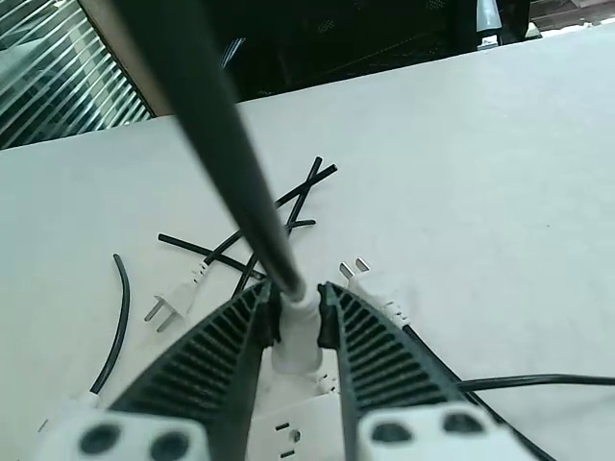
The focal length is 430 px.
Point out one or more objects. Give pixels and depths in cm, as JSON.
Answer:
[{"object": "white plug", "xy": [296, 331], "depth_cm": 12.6}]

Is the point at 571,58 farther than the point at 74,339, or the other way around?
the point at 571,58

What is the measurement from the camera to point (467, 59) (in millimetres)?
397

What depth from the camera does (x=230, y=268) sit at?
30.3cm

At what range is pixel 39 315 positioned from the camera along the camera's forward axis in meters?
0.323

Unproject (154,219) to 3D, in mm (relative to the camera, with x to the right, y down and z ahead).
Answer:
(-137, -9, 363)

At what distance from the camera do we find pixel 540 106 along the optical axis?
0.328 m

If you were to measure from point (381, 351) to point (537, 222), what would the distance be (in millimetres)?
205

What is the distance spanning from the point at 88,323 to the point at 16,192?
24.5 centimetres

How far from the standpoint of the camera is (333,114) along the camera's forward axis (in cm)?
39.6

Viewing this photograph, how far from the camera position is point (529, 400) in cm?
19.9

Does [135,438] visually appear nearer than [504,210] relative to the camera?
Yes

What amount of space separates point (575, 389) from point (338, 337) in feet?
0.492

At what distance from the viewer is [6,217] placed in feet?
1.413

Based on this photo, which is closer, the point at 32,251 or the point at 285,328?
the point at 285,328

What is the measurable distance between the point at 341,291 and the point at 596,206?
0.207m

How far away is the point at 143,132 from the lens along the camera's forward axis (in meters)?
0.473

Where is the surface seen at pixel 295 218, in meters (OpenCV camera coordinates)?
(-0.016, -0.009, 0.317)
